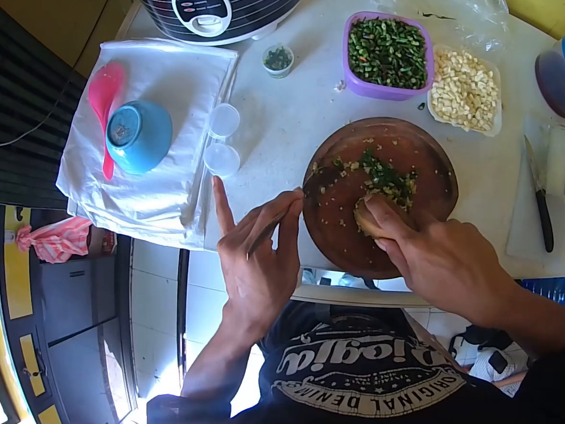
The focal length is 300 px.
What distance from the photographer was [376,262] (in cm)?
34.2

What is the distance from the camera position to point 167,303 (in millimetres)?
1304

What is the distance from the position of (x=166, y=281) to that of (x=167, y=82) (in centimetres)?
113.1

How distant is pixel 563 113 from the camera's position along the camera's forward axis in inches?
13.14

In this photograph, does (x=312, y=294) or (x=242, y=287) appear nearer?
(x=242, y=287)

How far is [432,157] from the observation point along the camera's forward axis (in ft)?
1.094

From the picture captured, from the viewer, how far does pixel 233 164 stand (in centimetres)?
36.2

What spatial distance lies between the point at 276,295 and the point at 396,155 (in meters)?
0.223

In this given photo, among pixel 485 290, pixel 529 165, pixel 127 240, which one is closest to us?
pixel 485 290

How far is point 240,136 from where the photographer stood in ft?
1.214

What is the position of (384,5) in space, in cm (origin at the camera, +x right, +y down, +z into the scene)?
(13.3, -29.1, 32.3)

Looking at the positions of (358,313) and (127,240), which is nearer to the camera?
(358,313)

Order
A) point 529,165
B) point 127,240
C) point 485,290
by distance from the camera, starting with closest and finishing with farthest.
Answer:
1. point 485,290
2. point 529,165
3. point 127,240

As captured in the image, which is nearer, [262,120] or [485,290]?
[485,290]

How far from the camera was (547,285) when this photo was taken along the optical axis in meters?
0.964

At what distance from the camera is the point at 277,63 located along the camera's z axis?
342mm

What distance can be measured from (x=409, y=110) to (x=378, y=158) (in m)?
0.093

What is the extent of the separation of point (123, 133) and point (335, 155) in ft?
0.884

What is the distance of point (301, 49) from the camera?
367 mm

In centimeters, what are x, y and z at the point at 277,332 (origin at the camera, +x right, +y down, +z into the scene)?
(-1.4, 19.2, 44.4)

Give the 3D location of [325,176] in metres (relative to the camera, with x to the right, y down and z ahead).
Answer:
(0.049, -0.041, 0.335)

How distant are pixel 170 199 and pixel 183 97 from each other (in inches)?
5.47

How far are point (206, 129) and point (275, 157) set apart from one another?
0.098 m
